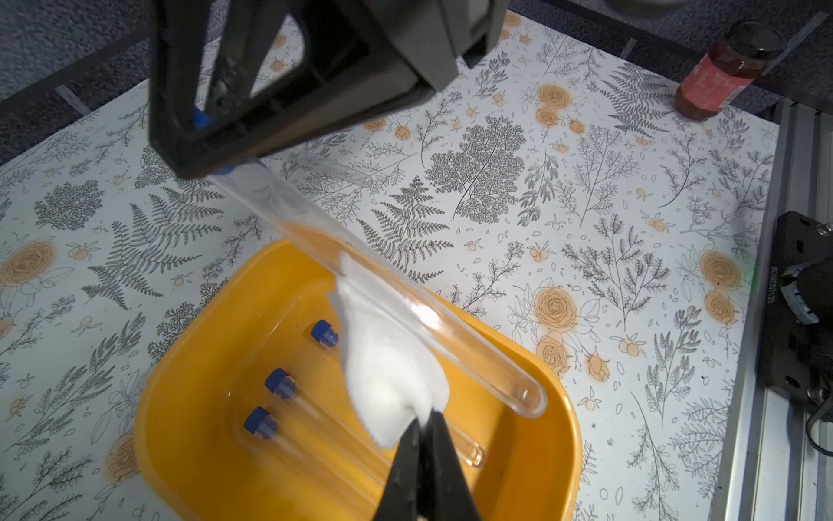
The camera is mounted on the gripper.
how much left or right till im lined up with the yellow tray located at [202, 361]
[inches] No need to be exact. Left: 6 inches.
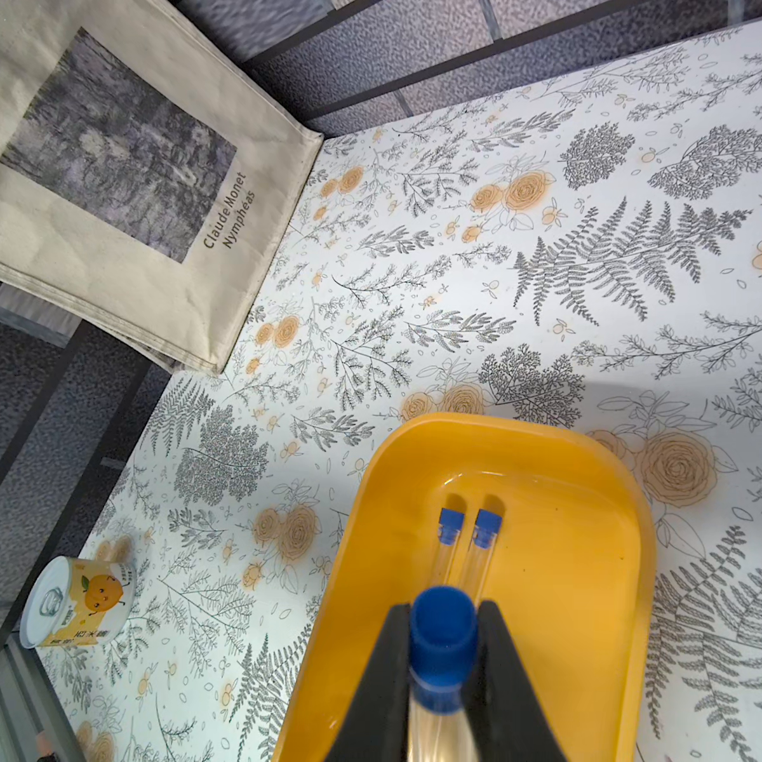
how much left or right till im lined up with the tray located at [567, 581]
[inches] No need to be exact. Right: 3 inches.
